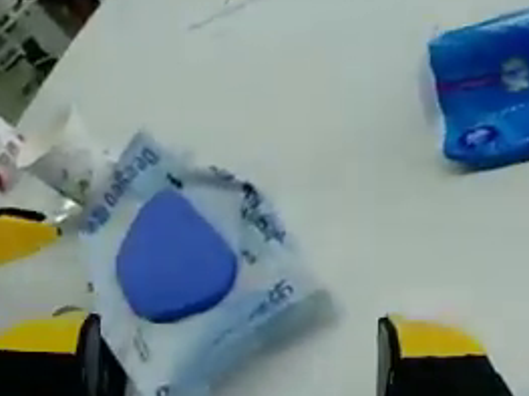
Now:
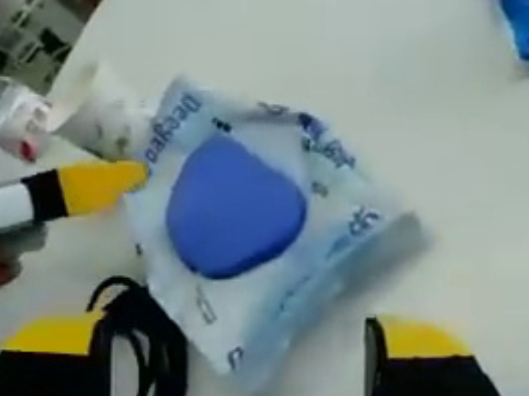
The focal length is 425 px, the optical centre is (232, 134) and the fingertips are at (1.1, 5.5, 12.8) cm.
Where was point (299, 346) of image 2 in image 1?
[220, 389]
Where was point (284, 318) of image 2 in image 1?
[208, 365]
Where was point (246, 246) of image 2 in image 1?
[182, 296]
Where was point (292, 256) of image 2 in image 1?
[221, 311]
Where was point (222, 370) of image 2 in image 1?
out of view
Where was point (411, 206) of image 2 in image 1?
[324, 284]
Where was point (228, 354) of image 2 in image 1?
[156, 390]
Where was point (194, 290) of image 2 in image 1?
[133, 330]
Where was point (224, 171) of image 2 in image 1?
[171, 225]
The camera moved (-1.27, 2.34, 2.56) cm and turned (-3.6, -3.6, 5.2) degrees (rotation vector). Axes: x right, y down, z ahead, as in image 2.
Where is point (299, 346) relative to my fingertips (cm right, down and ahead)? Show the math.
In image 1: (220, 389)
Lens distortion: too large to triangulate
Depth by eye ≈ 16.6 cm
Right of the camera ≈ 2.9 cm
Down from the camera ≈ 9.1 cm
From the fingertips = (right, down, depth) - fingertips = (2.9, 9.1, 16.6) - (1.1, 5.5, 12.8) = (1.8, 3.6, 3.8) cm
Between the fingers? no
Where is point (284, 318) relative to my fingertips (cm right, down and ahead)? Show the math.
In image 1: (208, 365)
Lens distortion: too large to triangulate
Depth by eye ≈ 15.5 cm
Right of the camera ≈ 2.0 cm
Down from the camera ≈ 7.2 cm
From the fingertips = (right, down, depth) - fingertips = (2.0, 7.2, 15.5) - (1.1, 5.5, 12.8) = (0.9, 1.7, 2.7) cm
Between the fingers? no
